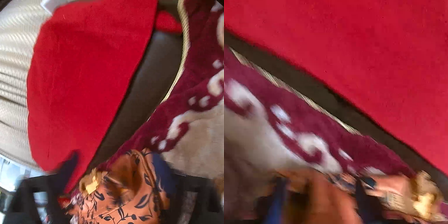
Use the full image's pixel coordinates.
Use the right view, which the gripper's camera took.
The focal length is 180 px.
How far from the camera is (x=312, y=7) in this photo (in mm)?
214

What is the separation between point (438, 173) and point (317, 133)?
30.4 centimetres

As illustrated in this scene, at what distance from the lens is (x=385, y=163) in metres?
0.27

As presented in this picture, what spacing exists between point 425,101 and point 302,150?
22.6cm

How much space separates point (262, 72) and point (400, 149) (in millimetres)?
259

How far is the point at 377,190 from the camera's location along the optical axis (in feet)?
0.68

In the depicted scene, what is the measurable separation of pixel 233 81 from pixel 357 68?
0.17 meters

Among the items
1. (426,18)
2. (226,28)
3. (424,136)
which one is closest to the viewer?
(226,28)

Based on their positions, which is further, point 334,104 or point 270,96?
point 334,104

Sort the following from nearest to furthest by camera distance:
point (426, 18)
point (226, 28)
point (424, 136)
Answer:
point (226, 28)
point (426, 18)
point (424, 136)

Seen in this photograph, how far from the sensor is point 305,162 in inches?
7.33

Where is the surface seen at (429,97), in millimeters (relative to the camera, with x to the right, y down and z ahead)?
(166, -30, 287)

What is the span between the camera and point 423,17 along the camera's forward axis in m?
0.25

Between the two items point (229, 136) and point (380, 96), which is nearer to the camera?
point (229, 136)

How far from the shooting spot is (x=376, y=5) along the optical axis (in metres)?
0.23

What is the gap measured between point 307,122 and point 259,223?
16.3 centimetres

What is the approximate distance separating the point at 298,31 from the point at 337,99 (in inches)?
4.46

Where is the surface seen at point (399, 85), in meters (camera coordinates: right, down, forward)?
(0.101, -0.043, 0.272)

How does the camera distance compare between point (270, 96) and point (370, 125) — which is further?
point (370, 125)

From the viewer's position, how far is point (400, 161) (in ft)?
0.99

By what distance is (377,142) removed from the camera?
0.952 ft

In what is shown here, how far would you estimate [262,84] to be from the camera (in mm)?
209

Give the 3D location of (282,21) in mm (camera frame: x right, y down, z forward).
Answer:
(-68, -123, 210)
